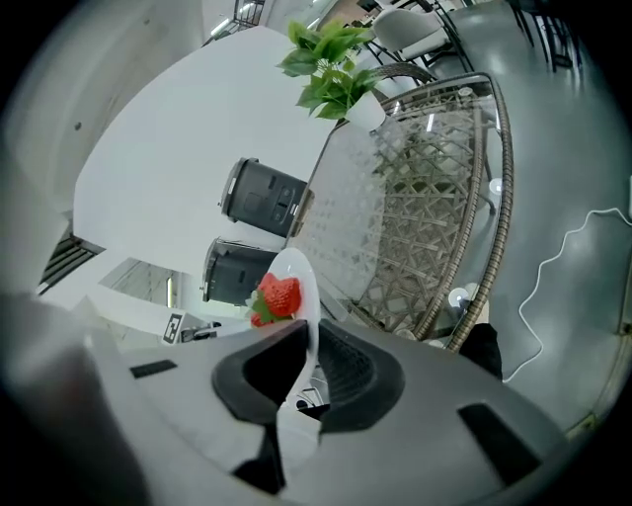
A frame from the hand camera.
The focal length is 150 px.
the surface at 337,220 observed depth: 40.4 cm
distance camera to the surface at 342,143: 48.4 cm
the surface at 191,190 depth estimate: 136.0 cm
depth reading for the surface at 215,215: 158.1 cm
